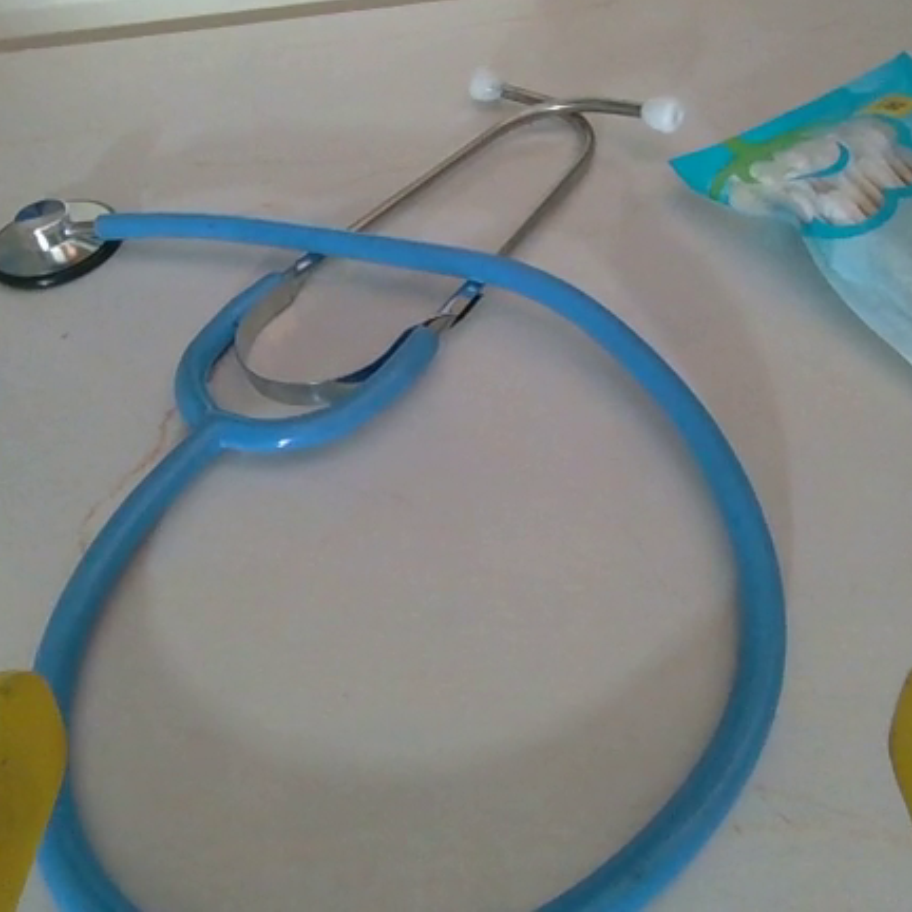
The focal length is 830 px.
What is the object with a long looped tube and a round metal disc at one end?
It is a stethoscope.
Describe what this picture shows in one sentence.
A stethoscope with blue tubing lies on a pale surface beside a teal plastic packet of cotton swabs, with yellow gripper fingers at the left and right edges.
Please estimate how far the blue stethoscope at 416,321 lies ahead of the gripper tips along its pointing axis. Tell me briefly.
About 15.3 cm, forward only.
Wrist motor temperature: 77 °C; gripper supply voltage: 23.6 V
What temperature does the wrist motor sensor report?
77 °C
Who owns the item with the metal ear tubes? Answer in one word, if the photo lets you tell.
Unknown
